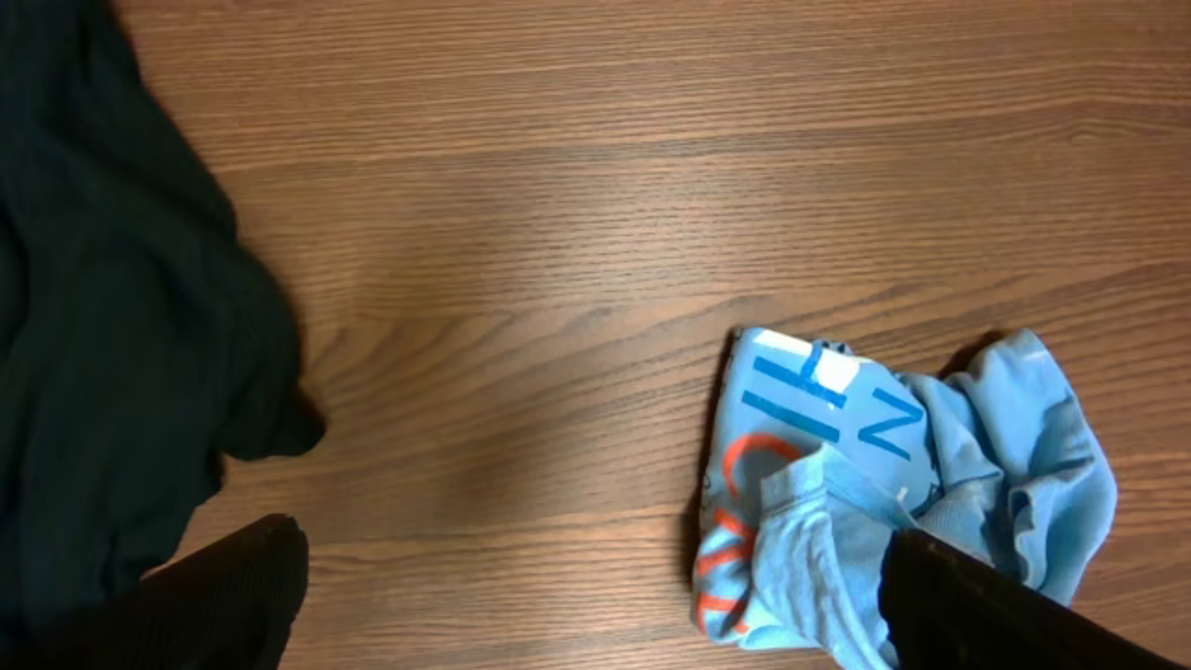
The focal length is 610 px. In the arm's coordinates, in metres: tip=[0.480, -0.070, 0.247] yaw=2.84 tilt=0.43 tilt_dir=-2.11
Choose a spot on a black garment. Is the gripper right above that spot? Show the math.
Black garment: at (151, 337)
Spot straight below the gripper: (550, 379)
Error right in the image ≈ -0.198 m
Error up in the image ≈ 0.023 m
Image right, in the arm's axes = (cos(yaw), sin(yaw)) = (cos(2.84), sin(2.84)) = (-0.955, 0.297)
Image up, in the arm's axes = (-sin(yaw), cos(yaw)) = (-0.297, -0.955)
Move = error right · image right + error up · image up = -0.198 · (-0.955, 0.297) + 0.023 · (-0.297, -0.955) = (0.182, -0.081) m
New position = tip + move = (0.480, -0.070) + (0.182, -0.081) = (0.662, -0.151) m
Length of the move = √(0.182² + (-0.081)²) = 0.199 m
Lined up (within 0.02 m)? 0.199 ≥ 0.02, so no
